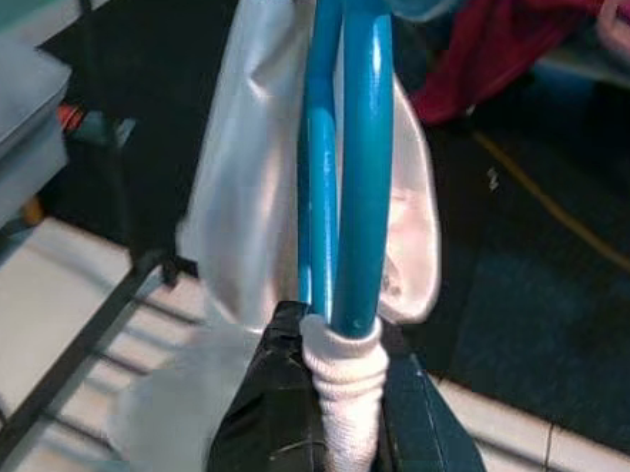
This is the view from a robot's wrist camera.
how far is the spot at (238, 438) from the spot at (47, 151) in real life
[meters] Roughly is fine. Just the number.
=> 0.90
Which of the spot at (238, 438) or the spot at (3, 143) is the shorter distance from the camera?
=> spot at (238, 438)
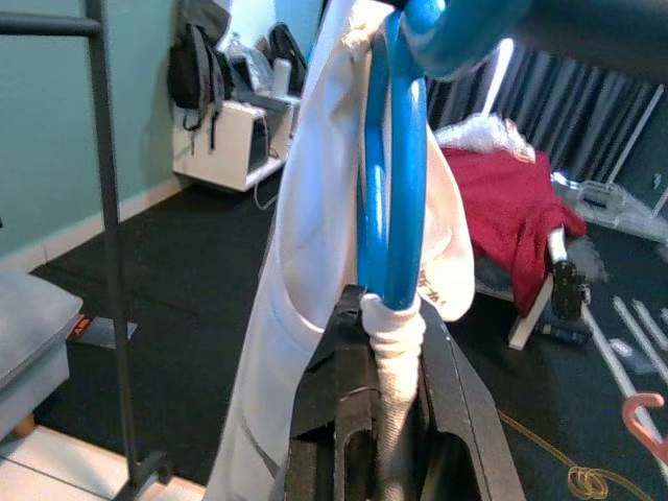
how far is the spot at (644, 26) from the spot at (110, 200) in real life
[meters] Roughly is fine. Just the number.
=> 0.60
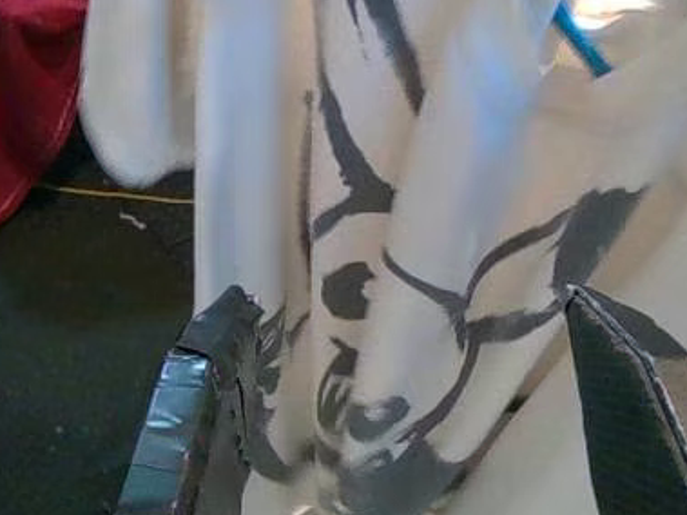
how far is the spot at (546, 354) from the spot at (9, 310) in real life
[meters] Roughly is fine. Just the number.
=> 0.87
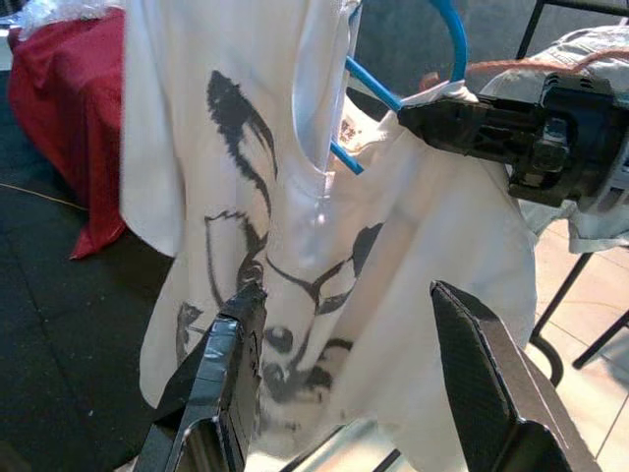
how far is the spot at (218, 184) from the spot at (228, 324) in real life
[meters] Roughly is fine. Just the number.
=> 0.27
